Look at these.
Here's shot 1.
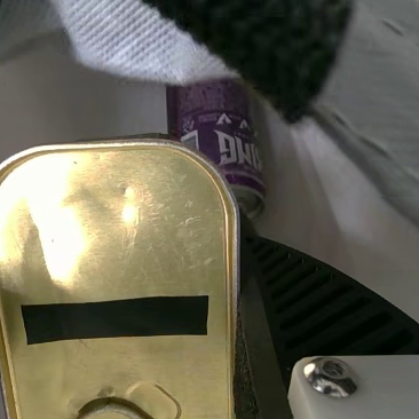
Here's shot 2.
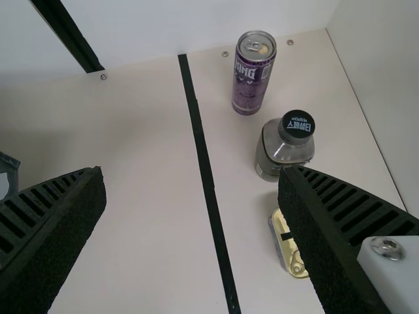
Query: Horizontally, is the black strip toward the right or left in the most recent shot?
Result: left
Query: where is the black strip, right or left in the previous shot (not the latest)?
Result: left
